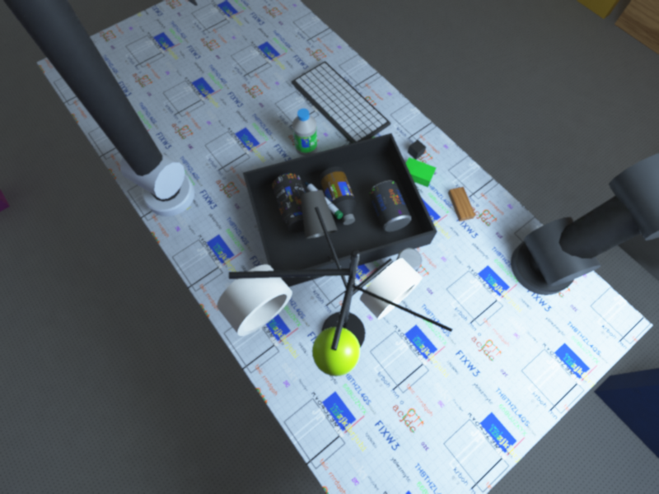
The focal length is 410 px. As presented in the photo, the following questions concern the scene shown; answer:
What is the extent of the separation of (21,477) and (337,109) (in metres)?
1.775

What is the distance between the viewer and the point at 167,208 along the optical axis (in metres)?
1.042

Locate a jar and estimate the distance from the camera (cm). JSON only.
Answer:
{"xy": [290, 201], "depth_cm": 100.2}

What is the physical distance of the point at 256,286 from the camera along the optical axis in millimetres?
544

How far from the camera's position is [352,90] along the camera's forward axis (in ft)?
3.974

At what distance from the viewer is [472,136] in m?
2.163

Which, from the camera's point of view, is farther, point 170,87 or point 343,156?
point 170,87

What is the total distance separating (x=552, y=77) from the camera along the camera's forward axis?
2.316 m

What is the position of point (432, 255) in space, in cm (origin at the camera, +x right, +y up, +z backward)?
(25.8, -2.2, -102.9)

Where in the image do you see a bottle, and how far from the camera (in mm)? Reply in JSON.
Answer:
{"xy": [338, 192], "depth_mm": 1020}

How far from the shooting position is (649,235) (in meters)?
0.721

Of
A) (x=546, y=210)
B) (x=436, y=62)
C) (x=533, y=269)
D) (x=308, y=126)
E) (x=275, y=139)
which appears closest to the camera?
(x=533, y=269)

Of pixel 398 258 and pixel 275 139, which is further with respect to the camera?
pixel 275 139

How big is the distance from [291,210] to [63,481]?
1.445 metres

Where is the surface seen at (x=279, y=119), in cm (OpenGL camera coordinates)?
(-14.4, 36.8, -119.2)

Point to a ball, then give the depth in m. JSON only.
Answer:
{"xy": [338, 358], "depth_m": 0.540}

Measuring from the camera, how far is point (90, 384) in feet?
5.542

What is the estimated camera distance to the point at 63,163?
82.81 inches

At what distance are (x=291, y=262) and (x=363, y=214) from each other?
0.226 meters

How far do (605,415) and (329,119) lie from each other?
5.168 ft
